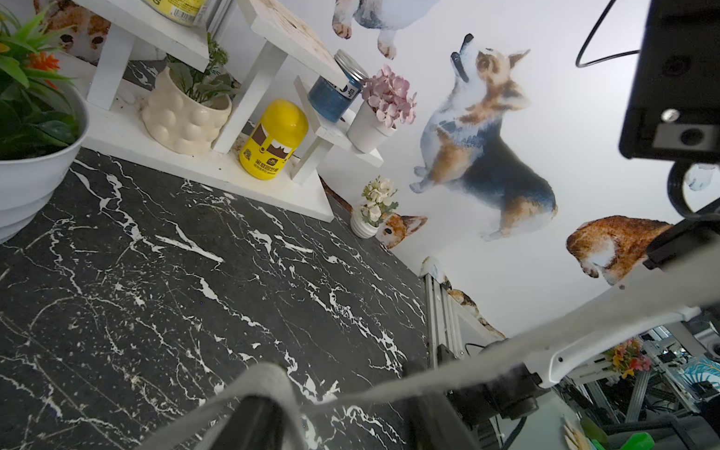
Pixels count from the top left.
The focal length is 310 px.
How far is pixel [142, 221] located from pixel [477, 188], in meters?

Estimated: 0.630 meters.

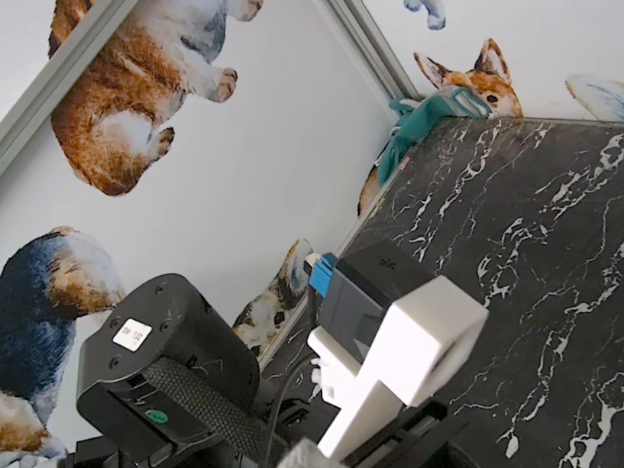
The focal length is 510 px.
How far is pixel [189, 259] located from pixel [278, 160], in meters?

Estimated: 0.185 meters.

